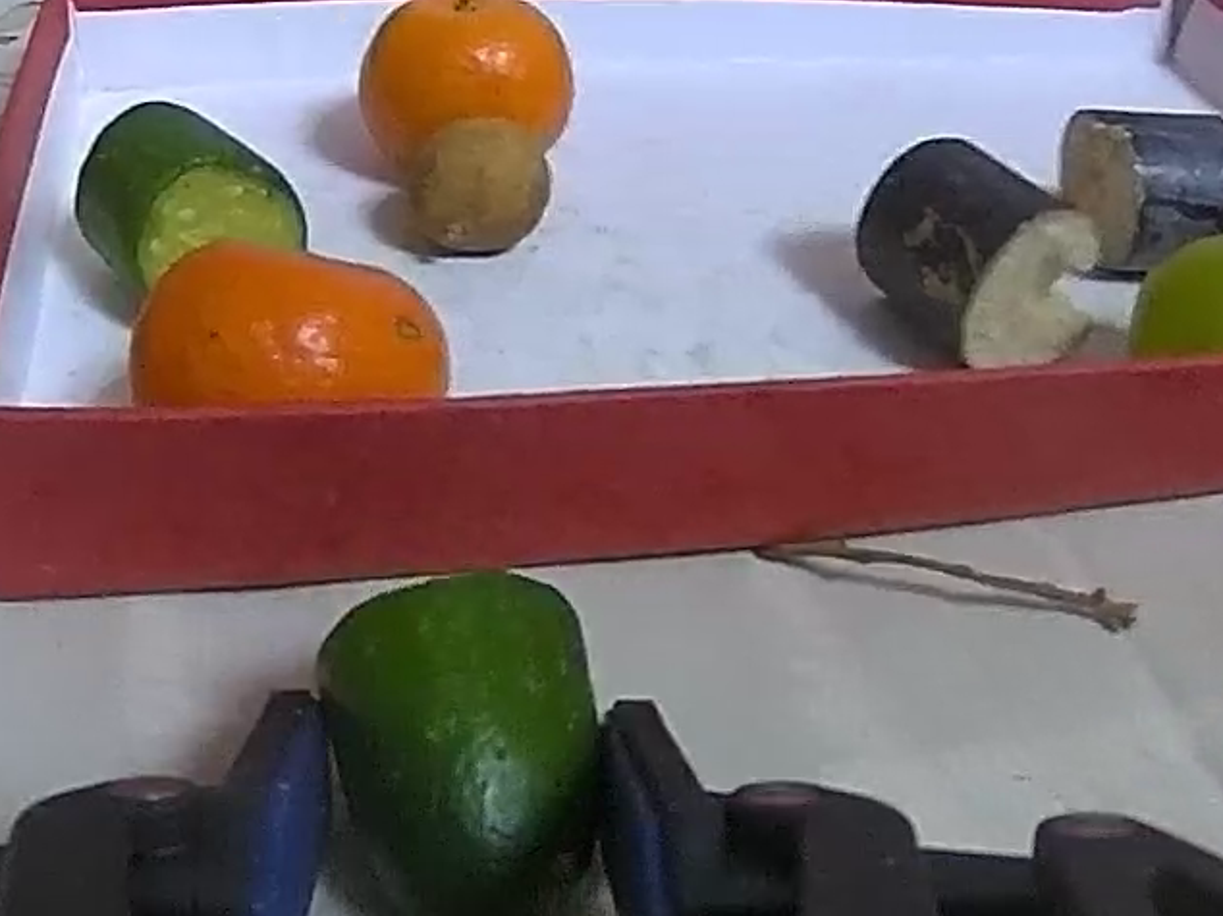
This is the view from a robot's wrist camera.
To line the orange at (238, 319) up horizontally with the small brown fruit at (485, 180) in the image, which way should it slide, left or right?
=> Right.
In a mirrored copy of this image, which would be further left, the orange at (238, 319) or the small brown fruit at (485, 180)?
=> The small brown fruit.
